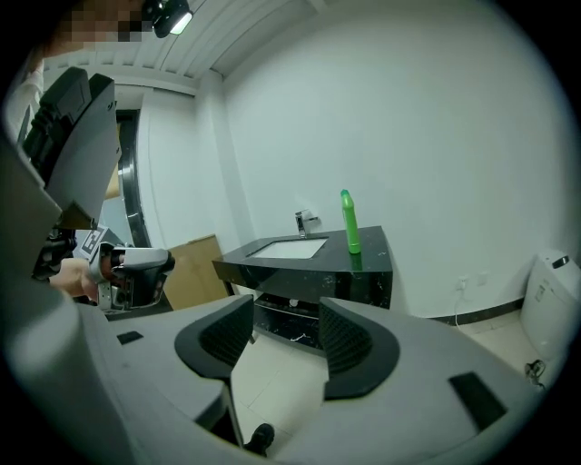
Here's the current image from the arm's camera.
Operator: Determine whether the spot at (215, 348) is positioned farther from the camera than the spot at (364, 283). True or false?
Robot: False.
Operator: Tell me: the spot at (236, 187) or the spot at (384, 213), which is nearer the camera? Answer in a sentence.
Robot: Of the spot at (236, 187) and the spot at (384, 213), the shallower in depth is the spot at (384, 213).
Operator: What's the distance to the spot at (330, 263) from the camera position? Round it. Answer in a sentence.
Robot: From the lens, the spot at (330, 263) is about 46 cm away.
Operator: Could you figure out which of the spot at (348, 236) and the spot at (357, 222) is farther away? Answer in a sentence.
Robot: Comparing the spot at (348, 236) with the spot at (357, 222), the object at greater depth is the spot at (357, 222).
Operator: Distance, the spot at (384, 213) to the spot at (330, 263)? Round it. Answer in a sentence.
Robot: The distance of the spot at (384, 213) from the spot at (330, 263) is about 52 cm.
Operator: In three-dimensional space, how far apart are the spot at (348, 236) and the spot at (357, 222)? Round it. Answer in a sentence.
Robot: The segment joining the spot at (348, 236) and the spot at (357, 222) has a length of 39 cm.
